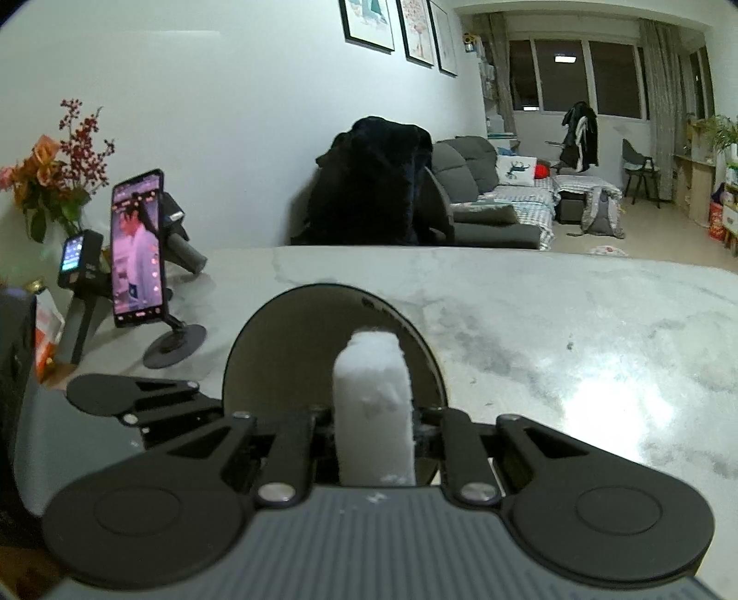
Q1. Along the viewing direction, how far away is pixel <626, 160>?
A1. Approx. 311.7 cm

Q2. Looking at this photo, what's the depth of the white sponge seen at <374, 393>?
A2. Approx. 8.0 cm

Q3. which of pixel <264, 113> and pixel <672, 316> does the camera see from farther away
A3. Pixel <264, 113>

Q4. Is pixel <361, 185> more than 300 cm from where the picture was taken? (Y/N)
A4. N

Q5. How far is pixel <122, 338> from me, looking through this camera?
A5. Approx. 41.1 cm

